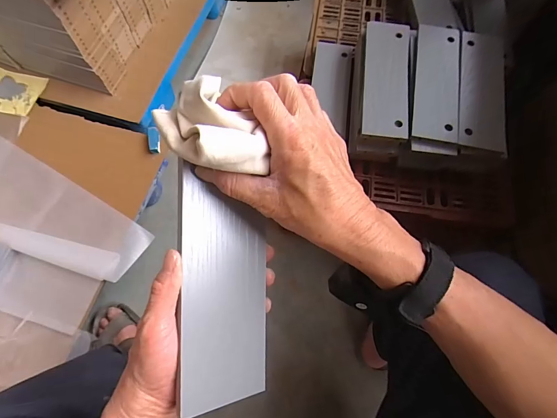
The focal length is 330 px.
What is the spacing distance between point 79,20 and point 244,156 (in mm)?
670

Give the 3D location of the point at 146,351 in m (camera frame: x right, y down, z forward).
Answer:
(-0.104, 0.112, 0.259)

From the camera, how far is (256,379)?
312mm

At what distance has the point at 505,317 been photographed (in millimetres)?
245

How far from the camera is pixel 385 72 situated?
60.7 cm

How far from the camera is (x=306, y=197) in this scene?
0.239m

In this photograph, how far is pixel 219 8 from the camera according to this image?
1.049 metres

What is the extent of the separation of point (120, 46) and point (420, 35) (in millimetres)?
687

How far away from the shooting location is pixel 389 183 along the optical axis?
659 millimetres

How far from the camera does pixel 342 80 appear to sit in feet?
2.278

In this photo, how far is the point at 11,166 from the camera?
75.5cm

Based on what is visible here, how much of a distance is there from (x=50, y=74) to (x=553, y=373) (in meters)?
1.080

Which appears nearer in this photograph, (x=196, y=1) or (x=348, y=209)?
(x=348, y=209)

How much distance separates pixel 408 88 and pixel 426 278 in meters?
0.474

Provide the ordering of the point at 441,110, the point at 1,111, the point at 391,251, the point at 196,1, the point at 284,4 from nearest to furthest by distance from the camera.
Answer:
the point at 391,251 → the point at 441,110 → the point at 1,111 → the point at 196,1 → the point at 284,4

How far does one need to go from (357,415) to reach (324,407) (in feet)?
0.236

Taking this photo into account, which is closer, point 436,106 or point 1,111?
point 436,106

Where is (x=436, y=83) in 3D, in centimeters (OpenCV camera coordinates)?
(29.3, -23.2, 61.1)

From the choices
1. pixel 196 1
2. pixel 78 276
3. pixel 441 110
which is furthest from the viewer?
pixel 196 1

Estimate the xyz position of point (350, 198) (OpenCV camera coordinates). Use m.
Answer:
(0.054, -0.008, 0.246)

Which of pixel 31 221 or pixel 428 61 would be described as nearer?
pixel 428 61

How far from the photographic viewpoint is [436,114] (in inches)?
23.06

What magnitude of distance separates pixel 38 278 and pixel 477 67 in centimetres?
94.3
